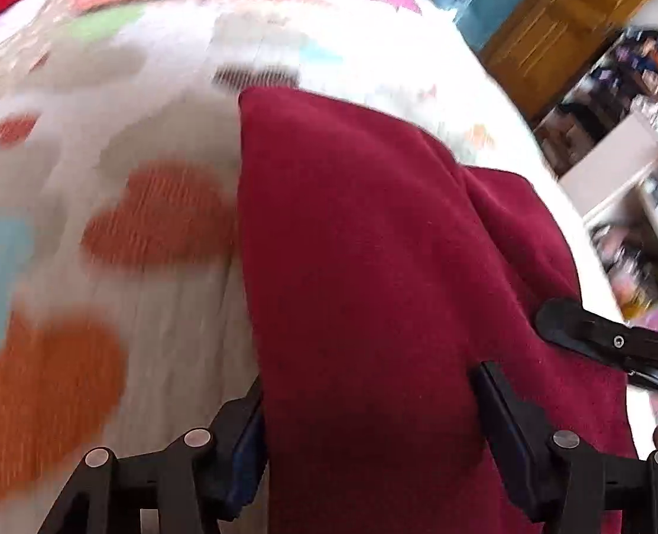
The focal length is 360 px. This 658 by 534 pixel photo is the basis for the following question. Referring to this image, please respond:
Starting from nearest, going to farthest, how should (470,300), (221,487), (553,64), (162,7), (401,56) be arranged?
(221,487) → (470,300) → (162,7) → (401,56) → (553,64)

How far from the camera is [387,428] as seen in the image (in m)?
0.10

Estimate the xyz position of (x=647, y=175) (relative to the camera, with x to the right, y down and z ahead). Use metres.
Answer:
(1.318, -0.413, 1.070)

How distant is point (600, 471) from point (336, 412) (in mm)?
72

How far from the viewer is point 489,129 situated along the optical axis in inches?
16.16

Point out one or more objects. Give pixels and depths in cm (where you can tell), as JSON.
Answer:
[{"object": "heart-patterned quilt", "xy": [89, 143], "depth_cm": 20.0}, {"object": "dark red garment", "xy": [385, 261]}]

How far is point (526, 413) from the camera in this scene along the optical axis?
7.9 centimetres

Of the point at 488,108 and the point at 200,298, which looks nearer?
the point at 200,298

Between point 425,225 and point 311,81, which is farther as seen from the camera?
point 311,81

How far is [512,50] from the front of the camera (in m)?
2.19

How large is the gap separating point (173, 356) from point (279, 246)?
79 millimetres

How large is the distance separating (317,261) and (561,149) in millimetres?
2305

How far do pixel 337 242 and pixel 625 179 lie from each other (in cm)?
167.7

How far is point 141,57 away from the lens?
0.26 m

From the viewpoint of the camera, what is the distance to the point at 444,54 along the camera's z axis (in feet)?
1.71

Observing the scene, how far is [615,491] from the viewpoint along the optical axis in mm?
49

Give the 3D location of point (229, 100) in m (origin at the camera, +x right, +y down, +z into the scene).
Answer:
(-0.084, -0.133, 0.266)

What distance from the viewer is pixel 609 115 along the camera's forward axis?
138.9 centimetres
